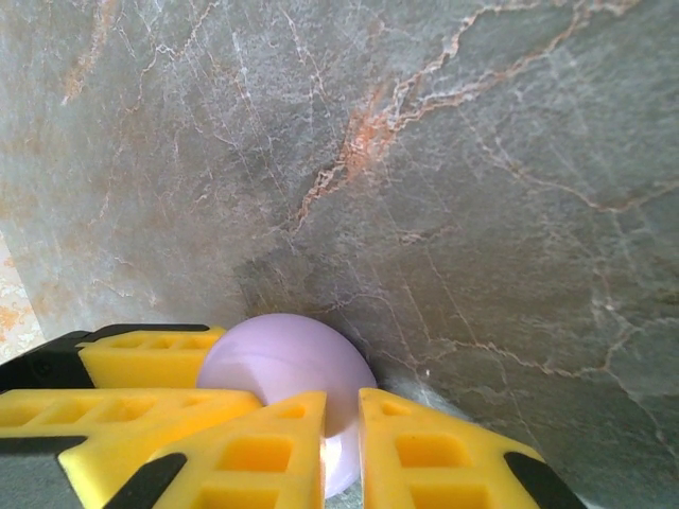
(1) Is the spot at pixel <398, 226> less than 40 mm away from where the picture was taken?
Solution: Nope.
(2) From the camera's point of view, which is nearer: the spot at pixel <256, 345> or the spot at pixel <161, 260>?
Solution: The spot at pixel <256, 345>.
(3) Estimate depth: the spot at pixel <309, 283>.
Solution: 113 mm.
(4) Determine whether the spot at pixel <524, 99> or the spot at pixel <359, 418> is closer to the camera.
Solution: The spot at pixel <524, 99>.
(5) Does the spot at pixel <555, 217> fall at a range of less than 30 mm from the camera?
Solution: Nope.
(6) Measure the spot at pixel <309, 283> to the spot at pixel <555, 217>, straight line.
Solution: 66 mm.
